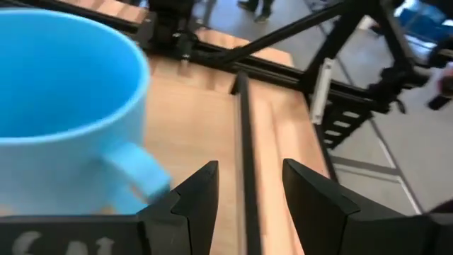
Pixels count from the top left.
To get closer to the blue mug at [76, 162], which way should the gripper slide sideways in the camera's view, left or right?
left
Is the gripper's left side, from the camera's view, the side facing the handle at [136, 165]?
yes
